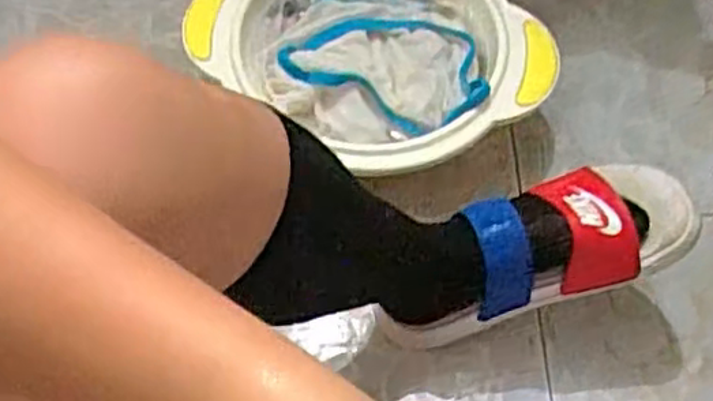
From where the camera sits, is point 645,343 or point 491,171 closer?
point 645,343

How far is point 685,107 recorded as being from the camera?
0.869m

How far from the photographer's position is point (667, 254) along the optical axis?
0.647m

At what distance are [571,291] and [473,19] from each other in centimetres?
29.9

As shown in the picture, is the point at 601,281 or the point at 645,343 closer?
the point at 601,281

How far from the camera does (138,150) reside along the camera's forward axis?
1.221ft

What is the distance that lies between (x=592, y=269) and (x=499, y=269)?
7.0 cm

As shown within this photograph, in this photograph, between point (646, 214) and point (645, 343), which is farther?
point (645, 343)

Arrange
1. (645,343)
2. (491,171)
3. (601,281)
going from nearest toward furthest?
(601,281) < (645,343) < (491,171)

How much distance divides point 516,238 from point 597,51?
1.086ft

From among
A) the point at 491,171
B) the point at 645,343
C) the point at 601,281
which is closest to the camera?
the point at 601,281

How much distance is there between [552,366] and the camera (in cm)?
73.8

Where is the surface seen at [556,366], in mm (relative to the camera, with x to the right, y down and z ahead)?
(175, 145, 737)

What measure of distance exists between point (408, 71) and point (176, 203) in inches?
17.06

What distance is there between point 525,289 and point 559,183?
0.089 meters

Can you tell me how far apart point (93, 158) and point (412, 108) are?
1.457 feet

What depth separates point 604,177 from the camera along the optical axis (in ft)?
2.283

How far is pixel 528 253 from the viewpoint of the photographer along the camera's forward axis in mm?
663

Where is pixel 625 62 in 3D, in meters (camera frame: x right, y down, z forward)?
(0.275, -0.139, 0.901)

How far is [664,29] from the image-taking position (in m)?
0.932

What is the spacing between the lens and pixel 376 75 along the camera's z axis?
31.00 inches

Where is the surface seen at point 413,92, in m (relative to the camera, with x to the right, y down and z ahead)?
(0.051, -0.096, 0.782)

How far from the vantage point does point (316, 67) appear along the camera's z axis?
0.796m
